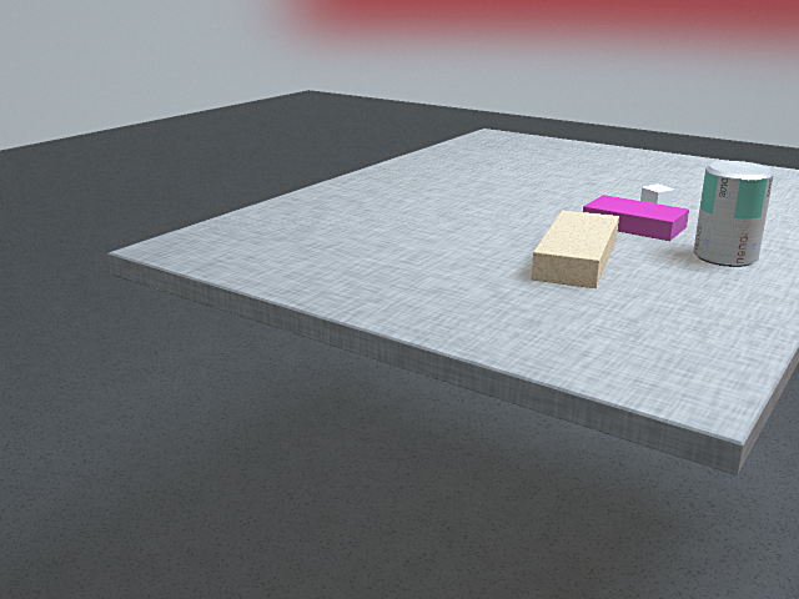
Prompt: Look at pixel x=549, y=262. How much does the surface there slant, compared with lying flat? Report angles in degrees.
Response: 90

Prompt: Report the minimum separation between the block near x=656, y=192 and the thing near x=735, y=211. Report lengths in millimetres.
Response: 147

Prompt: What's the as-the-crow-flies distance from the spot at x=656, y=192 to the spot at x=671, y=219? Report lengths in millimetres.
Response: 117

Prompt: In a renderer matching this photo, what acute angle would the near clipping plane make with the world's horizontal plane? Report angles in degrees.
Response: 67

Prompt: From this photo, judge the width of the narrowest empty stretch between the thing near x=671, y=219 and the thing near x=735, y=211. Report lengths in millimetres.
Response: 39

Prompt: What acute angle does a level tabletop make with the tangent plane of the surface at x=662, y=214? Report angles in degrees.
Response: 2

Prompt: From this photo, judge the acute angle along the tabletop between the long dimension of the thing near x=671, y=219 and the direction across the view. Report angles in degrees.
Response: 35

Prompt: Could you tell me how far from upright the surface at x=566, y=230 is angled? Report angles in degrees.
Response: 90

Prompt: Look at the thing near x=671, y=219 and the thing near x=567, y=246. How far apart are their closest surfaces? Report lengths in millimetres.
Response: 39

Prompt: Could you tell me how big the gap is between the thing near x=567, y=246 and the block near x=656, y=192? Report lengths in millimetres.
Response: 150

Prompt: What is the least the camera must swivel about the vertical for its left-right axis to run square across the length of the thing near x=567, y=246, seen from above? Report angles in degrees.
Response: 21

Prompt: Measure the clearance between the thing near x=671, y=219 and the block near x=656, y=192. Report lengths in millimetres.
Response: 42

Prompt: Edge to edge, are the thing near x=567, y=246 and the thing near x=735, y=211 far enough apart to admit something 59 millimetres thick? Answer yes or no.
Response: Yes

